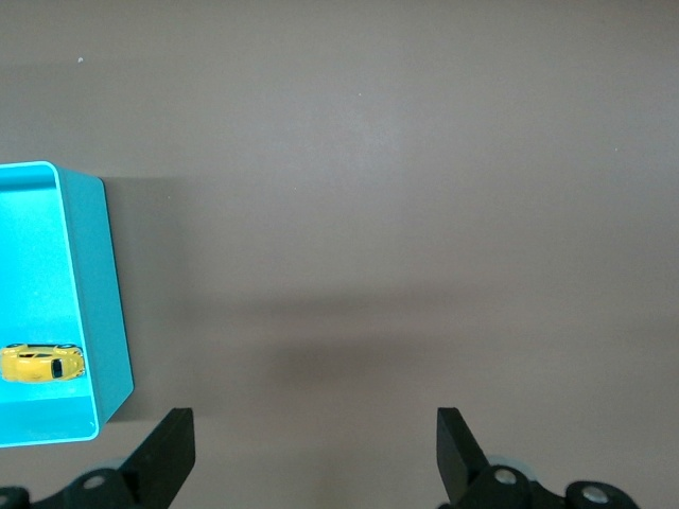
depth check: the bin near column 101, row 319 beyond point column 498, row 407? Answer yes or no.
no

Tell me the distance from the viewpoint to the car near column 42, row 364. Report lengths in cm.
52.2

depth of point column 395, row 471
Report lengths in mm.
593

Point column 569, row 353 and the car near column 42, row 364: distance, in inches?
27.6

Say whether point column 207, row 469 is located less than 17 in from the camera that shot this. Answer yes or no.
no

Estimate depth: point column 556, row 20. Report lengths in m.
0.508

